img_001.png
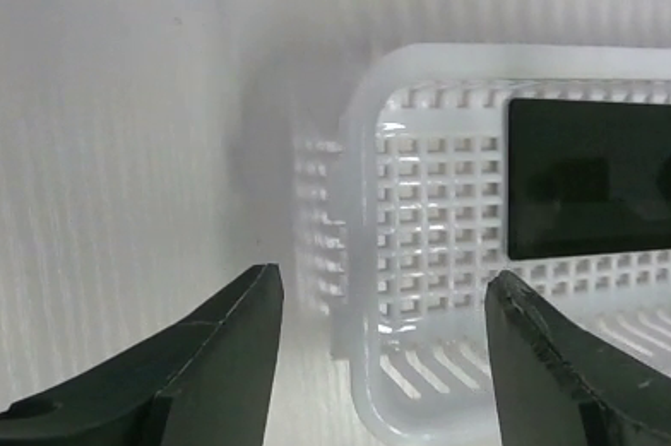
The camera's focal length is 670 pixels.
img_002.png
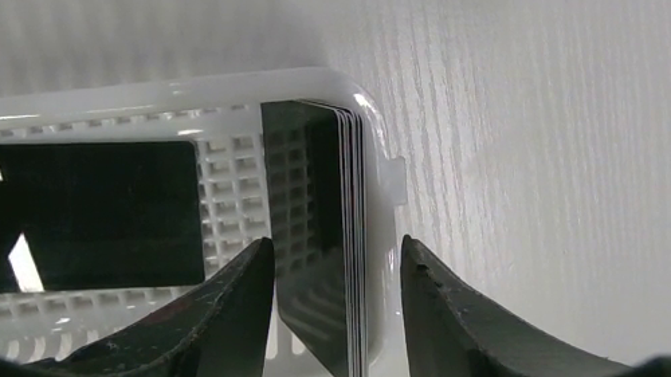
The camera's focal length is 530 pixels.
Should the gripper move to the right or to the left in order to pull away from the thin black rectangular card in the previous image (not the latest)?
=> Left.
